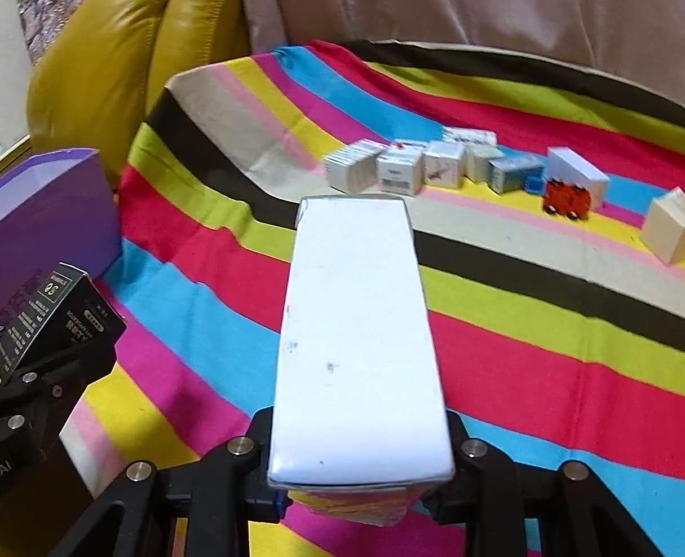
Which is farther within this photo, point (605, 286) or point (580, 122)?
point (580, 122)

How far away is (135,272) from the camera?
311 mm

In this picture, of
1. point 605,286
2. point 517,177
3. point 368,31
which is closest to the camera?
point 605,286

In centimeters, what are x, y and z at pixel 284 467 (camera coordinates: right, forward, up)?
(-1.2, 6.1, -3.7)

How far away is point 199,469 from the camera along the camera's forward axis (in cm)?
6.5

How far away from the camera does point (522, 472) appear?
0.07m

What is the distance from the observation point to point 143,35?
0.33 meters

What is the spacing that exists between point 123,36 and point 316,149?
0.33 m

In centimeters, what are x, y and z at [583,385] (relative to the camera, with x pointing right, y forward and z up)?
(15.5, 17.8, -6.9)

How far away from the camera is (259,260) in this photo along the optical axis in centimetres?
30.9

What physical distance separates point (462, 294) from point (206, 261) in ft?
0.74

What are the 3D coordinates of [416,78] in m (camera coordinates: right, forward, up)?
(0.107, 0.451, 0.299)

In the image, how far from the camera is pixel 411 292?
0.09 m

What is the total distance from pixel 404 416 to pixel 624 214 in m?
0.41

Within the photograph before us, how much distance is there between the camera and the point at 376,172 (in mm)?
380

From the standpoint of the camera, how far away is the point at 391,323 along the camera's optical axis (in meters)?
0.08

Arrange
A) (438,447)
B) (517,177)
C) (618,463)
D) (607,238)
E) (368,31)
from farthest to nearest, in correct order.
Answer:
1. (368,31)
2. (517,177)
3. (607,238)
4. (618,463)
5. (438,447)

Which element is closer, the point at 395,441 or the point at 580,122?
the point at 395,441

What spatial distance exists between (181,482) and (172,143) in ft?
1.18

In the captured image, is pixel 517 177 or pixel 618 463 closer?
pixel 618 463

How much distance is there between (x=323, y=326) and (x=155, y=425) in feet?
0.63

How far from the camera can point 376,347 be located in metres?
0.08

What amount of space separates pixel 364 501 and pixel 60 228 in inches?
12.73
